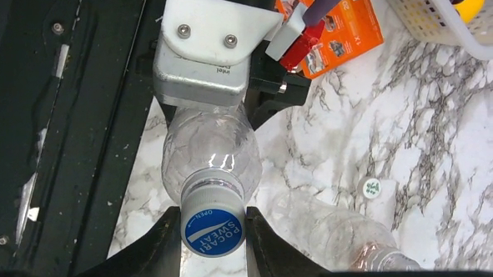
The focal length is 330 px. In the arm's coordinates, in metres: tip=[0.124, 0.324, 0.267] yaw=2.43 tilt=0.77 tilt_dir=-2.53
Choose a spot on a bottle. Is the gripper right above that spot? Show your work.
Bottle: pixel (212, 163)
Spot straight below the gripper: (214, 214)
Offset right in the image ≈ 0.003 m
Offset up in the image ≈ 0.021 m
Image right, in the arm's axes = (cos(yaw), sin(yaw)) = (cos(2.43), sin(2.43)) = (-0.757, 0.653)
Image up, in the arm's axes = (-sin(yaw), cos(yaw)) = (-0.653, -0.757)
Move = offset right × image right + offset up × image up = 0.003 × (-0.757, 0.653) + 0.021 × (-0.653, -0.757) = (-0.016, -0.014) m
New position = tip + move = (0.124, 0.324) + (-0.016, -0.014) = (0.108, 0.310) m
Distance to move = √((-0.016)² + (-0.014)²) = 0.021 m
Lined up (within 0.02 m)? 0.021 ≥ 0.02, so no
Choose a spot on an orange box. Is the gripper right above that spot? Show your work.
Orange box: pixel (353, 32)
Spot straight below the gripper: (214, 214)
Offset right in the image ≈ 0.218 m
Offset up in the image ≈ 0.153 m
Image right, in the arm's axes = (cos(yaw), sin(yaw)) = (cos(2.43), sin(2.43)) = (-0.757, 0.653)
Image up, in the arm's axes = (-sin(yaw), cos(yaw)) = (-0.653, -0.757)
Move = offset right × image right + offset up × image up = 0.218 × (-0.757, 0.653) + 0.153 × (-0.653, -0.757) = (-0.265, 0.027) m
New position = tip + move = (0.124, 0.324) + (-0.265, 0.027) = (-0.141, 0.351) m
Distance to move = √((-0.265)² + 0.027²) = 0.266 m
Lined up (within 0.02 m)? 0.266 ≥ 0.02, so no
